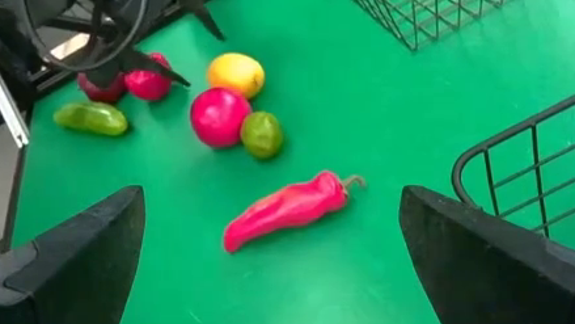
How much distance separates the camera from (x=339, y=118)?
0.464 m

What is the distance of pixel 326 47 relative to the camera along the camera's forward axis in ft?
1.777

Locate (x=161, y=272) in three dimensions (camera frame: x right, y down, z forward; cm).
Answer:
(-12.7, 11.0, 42.4)

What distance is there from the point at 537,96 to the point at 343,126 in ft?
0.573

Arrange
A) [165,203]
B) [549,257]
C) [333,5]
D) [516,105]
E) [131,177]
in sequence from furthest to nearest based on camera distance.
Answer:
[333,5] → [131,177] → [165,203] → [516,105] → [549,257]

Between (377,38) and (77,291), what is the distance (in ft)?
1.638

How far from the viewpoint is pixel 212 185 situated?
47.0 cm

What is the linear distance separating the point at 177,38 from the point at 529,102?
52.4 centimetres

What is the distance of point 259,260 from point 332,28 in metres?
0.325

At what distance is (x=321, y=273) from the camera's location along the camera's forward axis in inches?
14.53

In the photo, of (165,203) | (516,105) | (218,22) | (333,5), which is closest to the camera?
(516,105)

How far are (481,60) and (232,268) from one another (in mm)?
321

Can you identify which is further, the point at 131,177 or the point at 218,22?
the point at 218,22

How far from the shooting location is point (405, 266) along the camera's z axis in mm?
350

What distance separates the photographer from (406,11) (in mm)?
531

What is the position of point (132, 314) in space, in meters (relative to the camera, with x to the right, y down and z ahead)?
(-0.150, 0.147, 0.407)

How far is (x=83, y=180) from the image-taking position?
55.7 centimetres

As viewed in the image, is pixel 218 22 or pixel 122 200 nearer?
pixel 122 200

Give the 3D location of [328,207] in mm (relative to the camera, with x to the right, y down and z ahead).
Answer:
(34, 39, 380)

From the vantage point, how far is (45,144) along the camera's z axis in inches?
25.56

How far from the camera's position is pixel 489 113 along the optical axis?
0.406 metres

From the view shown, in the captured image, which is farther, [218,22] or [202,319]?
[218,22]

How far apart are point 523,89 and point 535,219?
133 millimetres
